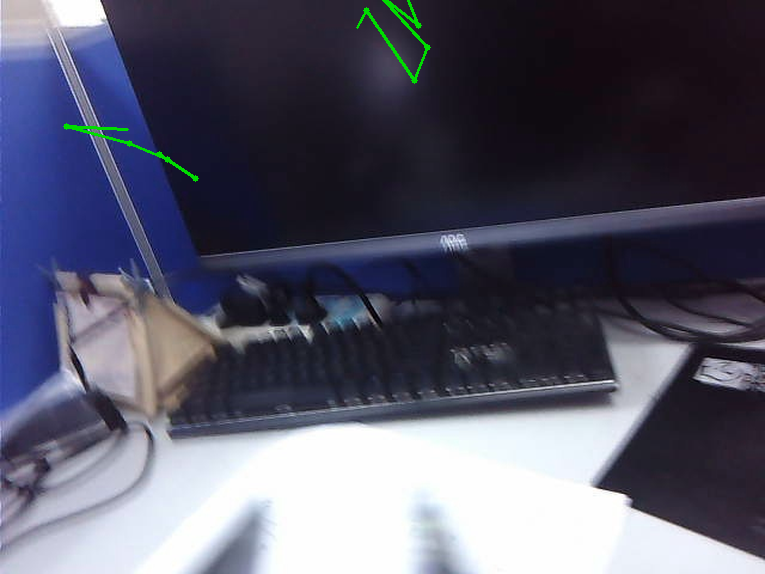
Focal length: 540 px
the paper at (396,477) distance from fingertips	359 millimeters
